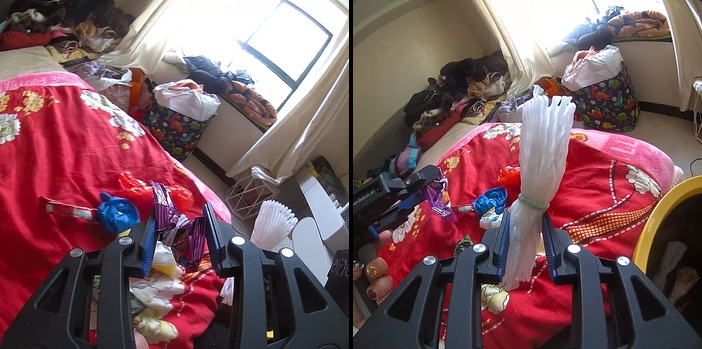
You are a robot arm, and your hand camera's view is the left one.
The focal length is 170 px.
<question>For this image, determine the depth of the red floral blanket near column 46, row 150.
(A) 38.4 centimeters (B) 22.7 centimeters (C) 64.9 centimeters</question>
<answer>B</answer>
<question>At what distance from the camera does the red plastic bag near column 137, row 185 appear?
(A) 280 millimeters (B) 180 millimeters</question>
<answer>A</answer>
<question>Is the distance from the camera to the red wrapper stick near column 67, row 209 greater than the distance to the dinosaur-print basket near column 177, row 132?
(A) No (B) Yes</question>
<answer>A</answer>
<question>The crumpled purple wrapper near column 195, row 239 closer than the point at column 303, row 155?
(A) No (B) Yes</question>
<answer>B</answer>
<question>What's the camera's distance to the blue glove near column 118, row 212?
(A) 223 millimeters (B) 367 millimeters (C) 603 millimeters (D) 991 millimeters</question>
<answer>A</answer>
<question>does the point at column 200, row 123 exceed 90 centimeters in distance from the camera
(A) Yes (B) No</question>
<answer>A</answer>
